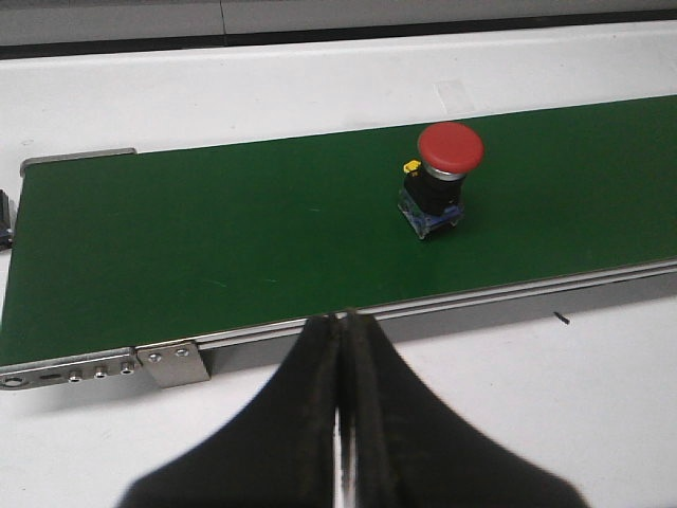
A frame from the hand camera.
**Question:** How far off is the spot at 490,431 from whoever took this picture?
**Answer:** 35 cm

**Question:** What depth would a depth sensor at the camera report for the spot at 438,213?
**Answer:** 33 cm

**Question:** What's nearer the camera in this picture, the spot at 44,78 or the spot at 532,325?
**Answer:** The spot at 532,325

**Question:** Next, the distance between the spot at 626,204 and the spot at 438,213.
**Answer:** 15 cm

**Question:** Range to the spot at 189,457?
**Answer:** 6 cm

